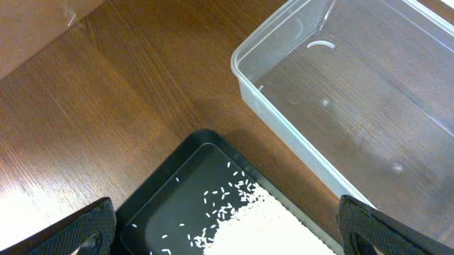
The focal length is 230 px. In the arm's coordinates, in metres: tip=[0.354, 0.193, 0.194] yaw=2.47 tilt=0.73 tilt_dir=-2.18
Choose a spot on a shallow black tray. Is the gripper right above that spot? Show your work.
Shallow black tray: at (164, 205)
Going straight down, the gripper lands at: (235, 197)
Error right in the picture ≈ -0.090 m
Error up in the picture ≈ -0.011 m
Picture right, in the arm's axes = (cos(yaw), sin(yaw)) = (cos(2.47), sin(2.47)) = (-0.783, 0.622)
Picture up, in the arm's axes = (-sin(yaw), cos(yaw)) = (-0.622, -0.783)
Move = error right × picture right + error up × picture up = -0.090 × (-0.783, 0.622) + (-0.011) × (-0.622, -0.783) = (0.077, -0.047) m
New position = tip + move = (0.354, 0.193) + (0.077, -0.047) = (0.431, 0.146) m
Length of the move = √(0.077² + (-0.047)²) = 0.090 m
Lined up (within 0.02 m)? 0.090 ≥ 0.02, so no
